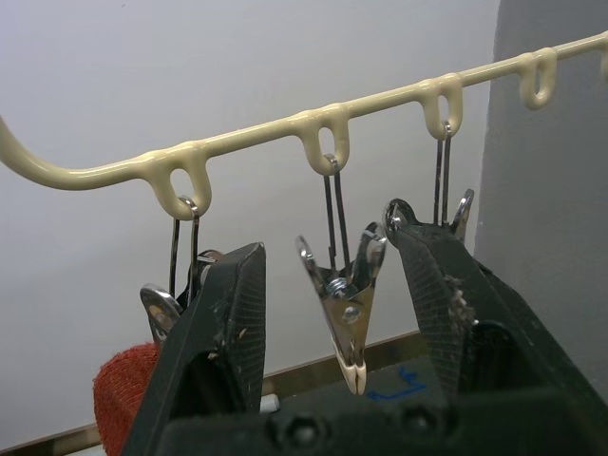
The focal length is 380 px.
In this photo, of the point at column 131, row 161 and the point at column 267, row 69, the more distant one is the point at column 267, row 69.
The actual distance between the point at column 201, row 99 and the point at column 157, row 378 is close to twenty-four inches.
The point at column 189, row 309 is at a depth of three inches.
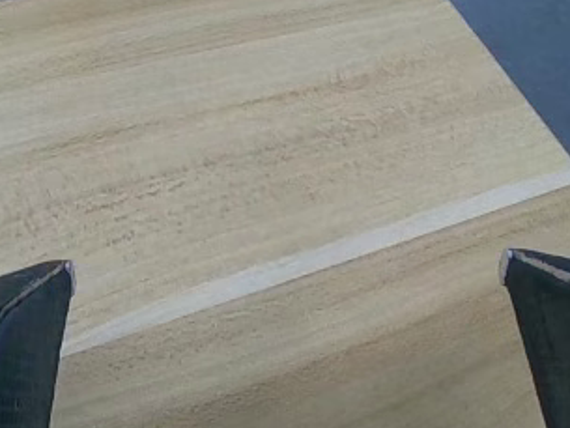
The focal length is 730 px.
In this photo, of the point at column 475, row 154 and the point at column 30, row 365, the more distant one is the point at column 475, row 154.
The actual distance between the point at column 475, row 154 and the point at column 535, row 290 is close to three inches.
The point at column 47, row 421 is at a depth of four inches.
